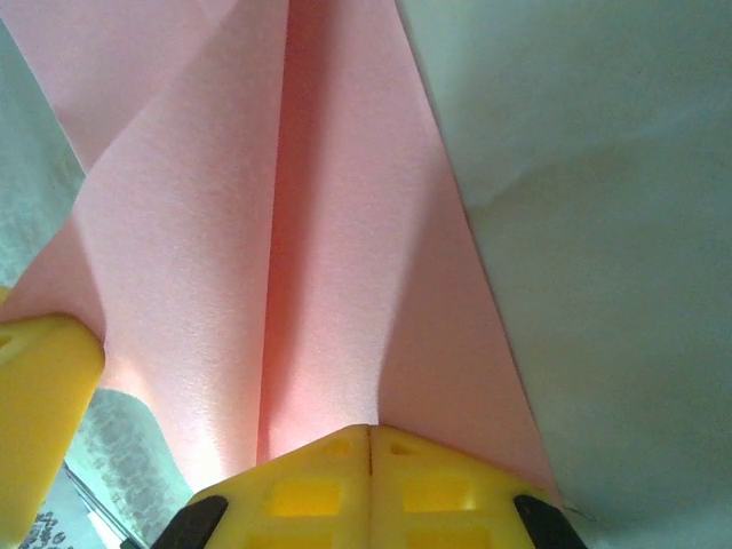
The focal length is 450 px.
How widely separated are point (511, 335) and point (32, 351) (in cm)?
8.0

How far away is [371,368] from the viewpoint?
8.2 cm

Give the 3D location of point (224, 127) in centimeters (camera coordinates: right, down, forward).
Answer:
(-2.2, -2.4, 7.1)

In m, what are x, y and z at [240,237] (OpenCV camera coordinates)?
(-0.023, -0.008, 0.081)

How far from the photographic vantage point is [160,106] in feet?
0.228

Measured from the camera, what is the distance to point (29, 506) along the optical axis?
0.079m

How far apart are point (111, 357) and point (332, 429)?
50 mm

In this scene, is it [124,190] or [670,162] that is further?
[124,190]

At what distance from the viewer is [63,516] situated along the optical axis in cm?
55.5

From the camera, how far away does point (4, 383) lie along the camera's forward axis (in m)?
0.073

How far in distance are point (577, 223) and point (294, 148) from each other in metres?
0.043

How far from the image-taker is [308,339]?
9.0cm

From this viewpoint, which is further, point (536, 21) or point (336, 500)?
point (336, 500)

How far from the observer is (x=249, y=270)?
0.281 feet

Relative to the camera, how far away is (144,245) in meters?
0.083

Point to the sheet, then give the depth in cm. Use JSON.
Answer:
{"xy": [333, 253], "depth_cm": 7.6}

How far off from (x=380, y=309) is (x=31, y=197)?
0.188 metres

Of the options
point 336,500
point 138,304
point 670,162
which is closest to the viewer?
point 670,162
